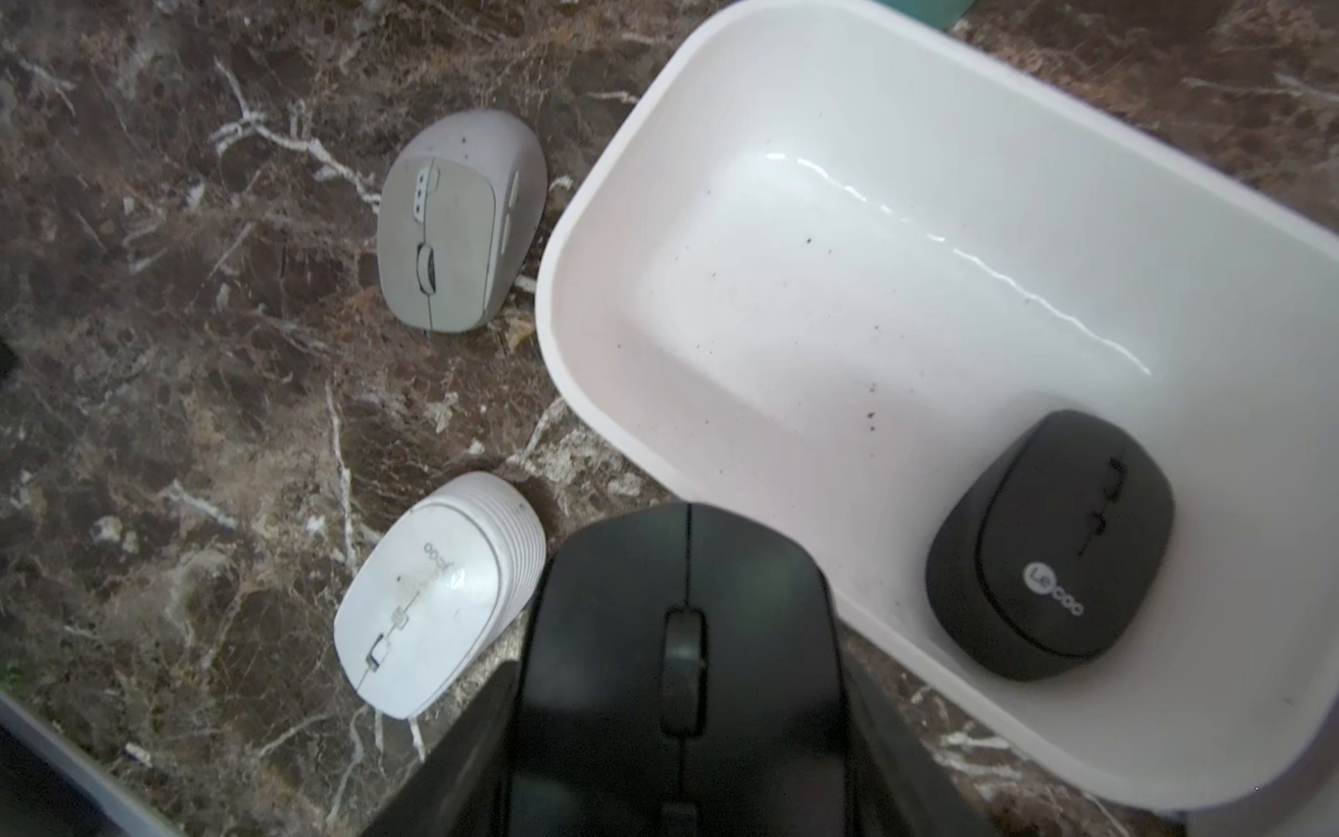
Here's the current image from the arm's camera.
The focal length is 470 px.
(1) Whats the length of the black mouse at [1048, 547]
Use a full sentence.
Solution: The longest measurement of the black mouse at [1048, 547] is around 94 mm.
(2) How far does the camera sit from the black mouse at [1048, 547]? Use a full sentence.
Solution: Measured from the camera, the black mouse at [1048, 547] is 160 mm away.
